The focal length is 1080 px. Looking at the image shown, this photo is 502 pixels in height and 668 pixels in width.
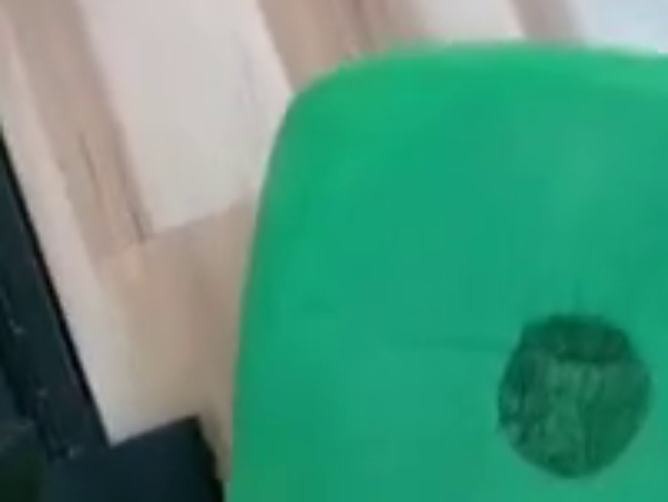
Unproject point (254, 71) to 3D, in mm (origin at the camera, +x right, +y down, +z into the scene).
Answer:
(-15, -33, 203)

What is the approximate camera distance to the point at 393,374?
4.58 inches

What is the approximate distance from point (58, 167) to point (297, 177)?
93 millimetres

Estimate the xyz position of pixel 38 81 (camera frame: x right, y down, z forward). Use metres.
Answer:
(-0.056, -0.032, 0.207)

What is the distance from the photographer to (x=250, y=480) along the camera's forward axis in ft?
0.40

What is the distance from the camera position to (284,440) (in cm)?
11.9

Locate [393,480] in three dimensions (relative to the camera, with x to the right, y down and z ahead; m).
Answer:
(0.006, 0.025, 0.115)

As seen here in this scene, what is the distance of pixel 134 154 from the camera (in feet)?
0.67

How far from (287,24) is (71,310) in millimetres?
67

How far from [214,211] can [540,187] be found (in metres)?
0.10

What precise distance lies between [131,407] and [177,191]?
1.61 inches

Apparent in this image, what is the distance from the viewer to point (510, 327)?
115 millimetres

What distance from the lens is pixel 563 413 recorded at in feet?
0.37

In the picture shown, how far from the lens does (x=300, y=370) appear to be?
0.12 metres

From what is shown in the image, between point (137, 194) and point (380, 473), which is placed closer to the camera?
point (380, 473)

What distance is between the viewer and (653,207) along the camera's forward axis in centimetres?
11.5

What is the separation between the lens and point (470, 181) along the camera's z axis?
0.386 feet

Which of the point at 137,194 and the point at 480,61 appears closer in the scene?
the point at 480,61

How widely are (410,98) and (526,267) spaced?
0.93 inches
